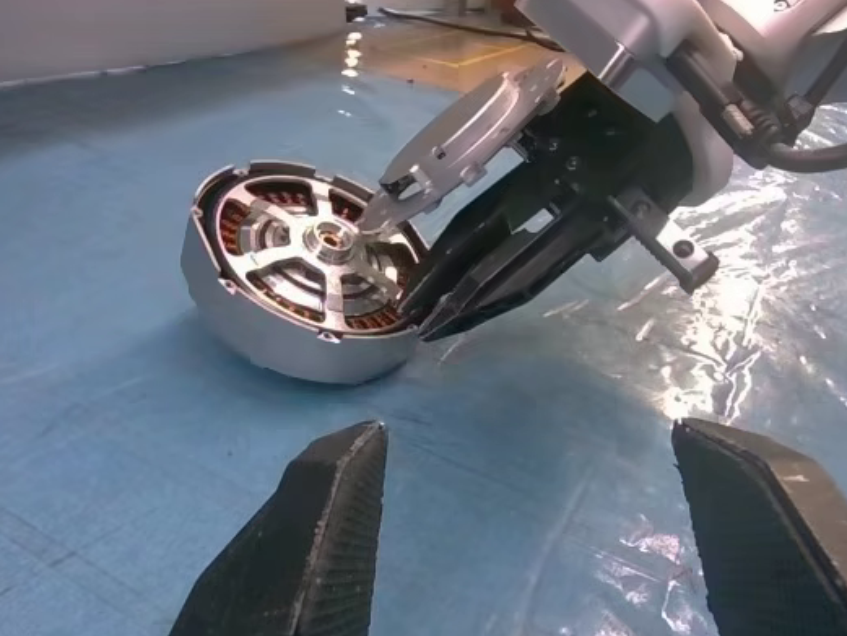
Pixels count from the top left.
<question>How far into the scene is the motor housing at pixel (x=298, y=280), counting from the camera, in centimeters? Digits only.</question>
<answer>22.0</answer>
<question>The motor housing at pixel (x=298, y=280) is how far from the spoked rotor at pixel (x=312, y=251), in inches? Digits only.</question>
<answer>0.5</answer>
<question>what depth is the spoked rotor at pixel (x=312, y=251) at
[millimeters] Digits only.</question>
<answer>225</answer>
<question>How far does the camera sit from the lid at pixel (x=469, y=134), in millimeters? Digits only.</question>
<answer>186</answer>
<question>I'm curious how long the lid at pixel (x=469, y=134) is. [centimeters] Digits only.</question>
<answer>7.7</answer>
